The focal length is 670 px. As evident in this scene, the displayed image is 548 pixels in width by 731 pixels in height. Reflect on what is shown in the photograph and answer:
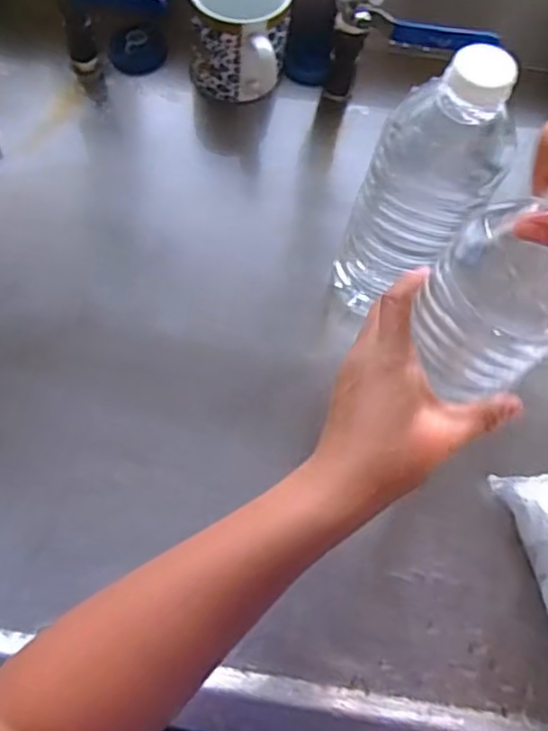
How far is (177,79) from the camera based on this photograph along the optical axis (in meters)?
0.653

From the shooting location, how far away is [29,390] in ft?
1.672

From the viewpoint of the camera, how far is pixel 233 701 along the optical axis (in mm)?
459

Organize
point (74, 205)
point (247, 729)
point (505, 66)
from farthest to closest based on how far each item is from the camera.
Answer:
1. point (74, 205)
2. point (247, 729)
3. point (505, 66)

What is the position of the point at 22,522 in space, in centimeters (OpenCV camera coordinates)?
(-17.9, 10.9, 48.3)

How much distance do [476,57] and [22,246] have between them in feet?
1.281

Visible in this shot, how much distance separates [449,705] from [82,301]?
1.252 feet

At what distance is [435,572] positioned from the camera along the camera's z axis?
503 millimetres

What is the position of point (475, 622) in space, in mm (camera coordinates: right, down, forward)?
(133, 169, 497)

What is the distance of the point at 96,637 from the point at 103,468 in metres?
0.172

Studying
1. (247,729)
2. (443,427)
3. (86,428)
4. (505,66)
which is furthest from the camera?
(86,428)

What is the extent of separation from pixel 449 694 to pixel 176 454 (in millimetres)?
235

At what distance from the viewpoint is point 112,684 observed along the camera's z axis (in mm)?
343

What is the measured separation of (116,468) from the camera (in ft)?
1.658

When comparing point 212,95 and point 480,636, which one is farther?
point 212,95

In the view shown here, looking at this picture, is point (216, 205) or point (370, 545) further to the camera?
point (216, 205)

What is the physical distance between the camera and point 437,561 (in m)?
0.506

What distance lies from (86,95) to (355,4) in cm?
26.3

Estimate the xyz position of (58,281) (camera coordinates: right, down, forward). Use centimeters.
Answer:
(-18.1, -7.1, 54.4)

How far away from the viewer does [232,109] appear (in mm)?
627

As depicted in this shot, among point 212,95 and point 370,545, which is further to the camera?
point 212,95

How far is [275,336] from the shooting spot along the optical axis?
54.0cm

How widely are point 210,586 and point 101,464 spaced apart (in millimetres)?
177
